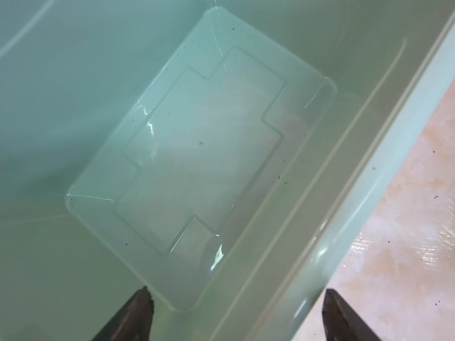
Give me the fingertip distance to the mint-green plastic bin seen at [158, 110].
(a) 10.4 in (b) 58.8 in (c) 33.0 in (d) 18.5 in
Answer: a
